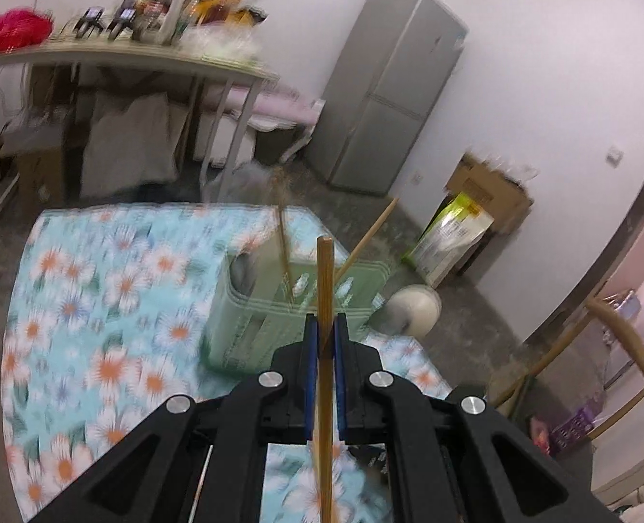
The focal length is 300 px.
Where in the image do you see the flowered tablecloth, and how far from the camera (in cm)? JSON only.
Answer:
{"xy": [98, 320], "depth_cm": 26.4}

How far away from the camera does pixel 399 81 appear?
171.7 centimetres

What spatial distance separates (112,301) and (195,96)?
154.7cm

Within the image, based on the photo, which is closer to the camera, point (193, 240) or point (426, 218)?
point (193, 240)

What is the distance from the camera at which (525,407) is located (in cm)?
54.7

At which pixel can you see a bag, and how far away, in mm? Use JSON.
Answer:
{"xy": [455, 233], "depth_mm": 1508}

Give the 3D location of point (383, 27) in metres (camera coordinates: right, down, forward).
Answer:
(0.421, -1.620, 1.555)

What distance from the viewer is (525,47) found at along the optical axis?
4.322 ft

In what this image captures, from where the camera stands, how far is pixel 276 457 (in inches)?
9.79

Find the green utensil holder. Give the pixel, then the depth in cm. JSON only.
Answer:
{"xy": [257, 325], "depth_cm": 24.5}

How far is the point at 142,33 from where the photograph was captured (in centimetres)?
69.7

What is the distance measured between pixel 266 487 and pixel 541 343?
2248mm

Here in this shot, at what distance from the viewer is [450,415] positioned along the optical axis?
0.07m

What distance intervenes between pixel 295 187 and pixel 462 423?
6.437 feet

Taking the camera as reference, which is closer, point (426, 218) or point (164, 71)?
point (164, 71)

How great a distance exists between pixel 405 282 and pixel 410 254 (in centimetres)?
20.9

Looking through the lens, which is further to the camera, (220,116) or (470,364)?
(220,116)

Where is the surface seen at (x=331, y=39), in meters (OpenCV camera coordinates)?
(0.065, -1.723, 1.838)

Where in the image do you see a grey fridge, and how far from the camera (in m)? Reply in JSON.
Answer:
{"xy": [392, 93], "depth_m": 1.774}

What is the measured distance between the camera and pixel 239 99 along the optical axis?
62.38 inches

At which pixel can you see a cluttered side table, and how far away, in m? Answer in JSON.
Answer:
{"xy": [122, 60], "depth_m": 0.568}

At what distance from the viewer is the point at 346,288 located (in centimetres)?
35.0

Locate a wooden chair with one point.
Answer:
(631, 338)
